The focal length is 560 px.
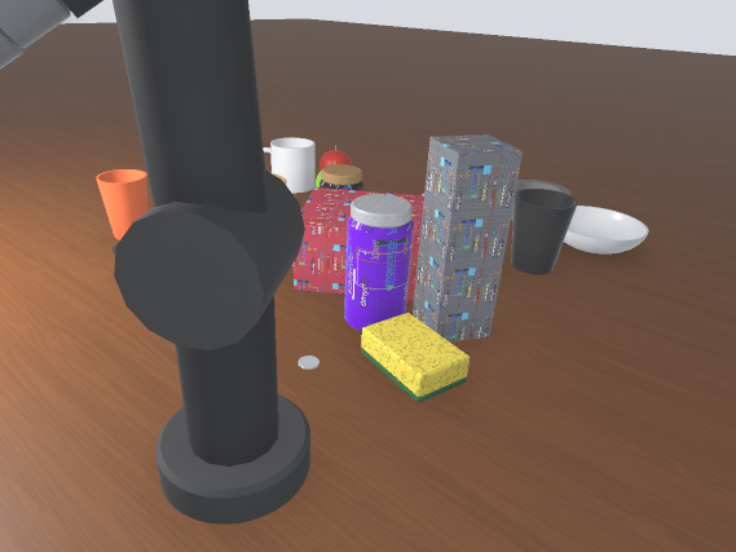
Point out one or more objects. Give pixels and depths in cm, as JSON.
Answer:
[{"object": "mug", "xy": [294, 162], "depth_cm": 101.2}, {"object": "bowl", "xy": [604, 229], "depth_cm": 91.6}, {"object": "cup", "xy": [540, 228], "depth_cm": 74.2}, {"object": "box", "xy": [465, 233], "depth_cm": 56.0}]

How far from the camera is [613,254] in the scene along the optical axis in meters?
0.858

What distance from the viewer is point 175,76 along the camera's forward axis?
10.92 inches

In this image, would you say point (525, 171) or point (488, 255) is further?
point (525, 171)

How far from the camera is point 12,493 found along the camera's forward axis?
411mm

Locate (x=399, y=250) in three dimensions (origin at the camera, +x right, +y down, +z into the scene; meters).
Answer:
(0.032, -0.027, 0.579)

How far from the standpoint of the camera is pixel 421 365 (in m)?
0.527

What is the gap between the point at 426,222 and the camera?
0.606 metres

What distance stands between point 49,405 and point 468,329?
1.391 ft

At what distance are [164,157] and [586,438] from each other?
0.419m

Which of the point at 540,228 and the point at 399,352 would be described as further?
the point at 540,228

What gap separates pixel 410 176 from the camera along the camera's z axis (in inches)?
45.83

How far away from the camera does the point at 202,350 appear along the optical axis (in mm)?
355

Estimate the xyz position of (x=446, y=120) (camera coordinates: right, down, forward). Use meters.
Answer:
(0.237, -0.467, 1.676)

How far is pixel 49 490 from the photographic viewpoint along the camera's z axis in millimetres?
415

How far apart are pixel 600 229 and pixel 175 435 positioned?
75.0 centimetres

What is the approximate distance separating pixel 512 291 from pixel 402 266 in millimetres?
211

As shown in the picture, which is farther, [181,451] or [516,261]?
[516,261]
